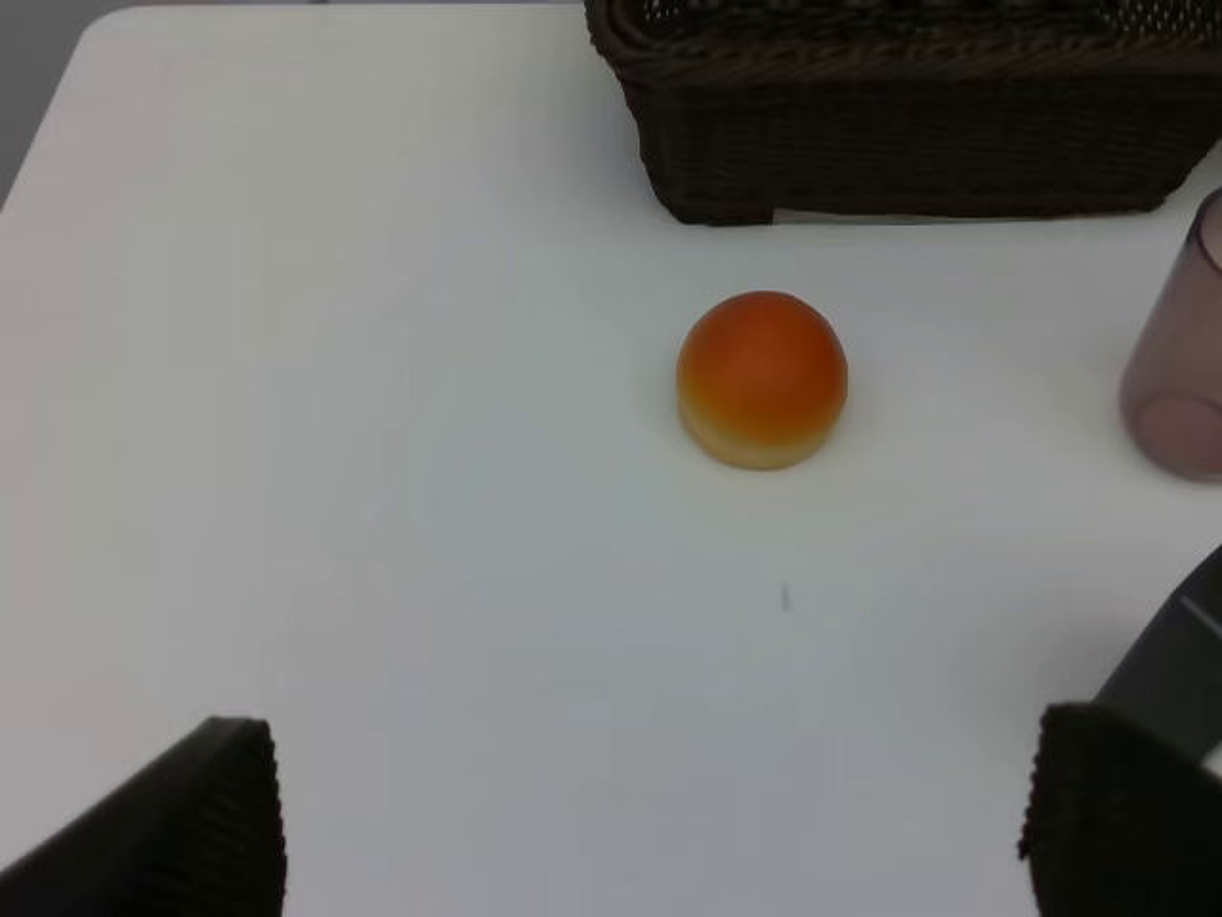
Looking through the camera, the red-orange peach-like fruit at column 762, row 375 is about 16.7 inches away.
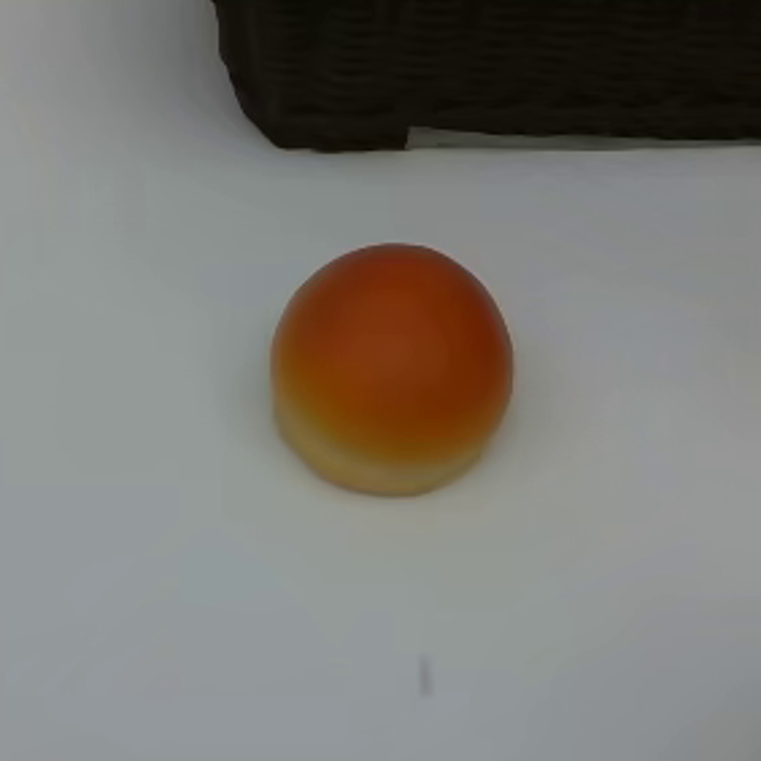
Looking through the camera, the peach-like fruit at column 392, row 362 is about 16.7 inches away.
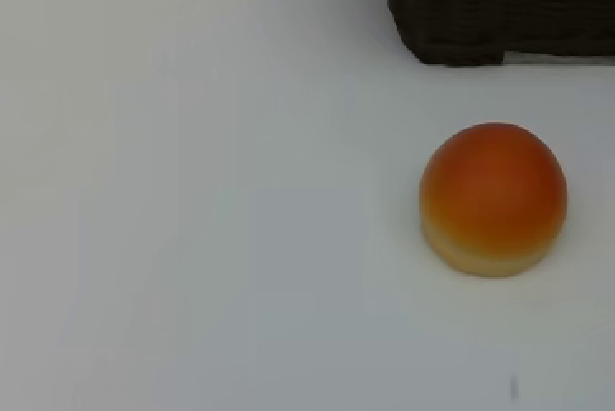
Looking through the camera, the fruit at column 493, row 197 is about 16.7 inches away.
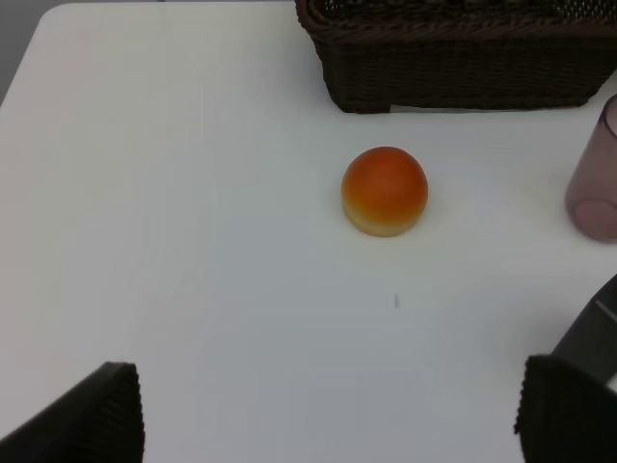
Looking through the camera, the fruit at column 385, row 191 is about 16.7 inches away.
